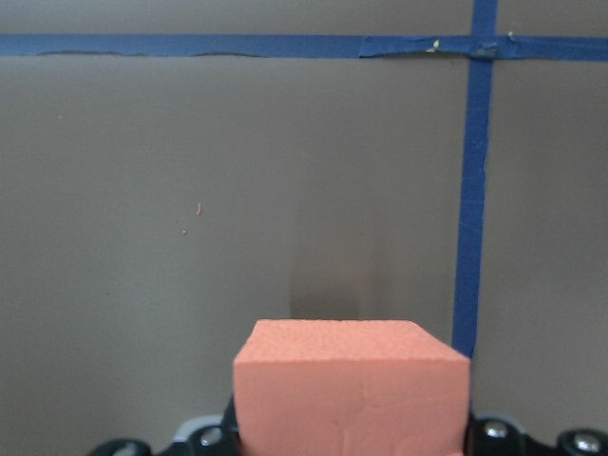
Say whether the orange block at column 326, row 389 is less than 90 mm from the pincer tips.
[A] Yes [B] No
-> [A] Yes
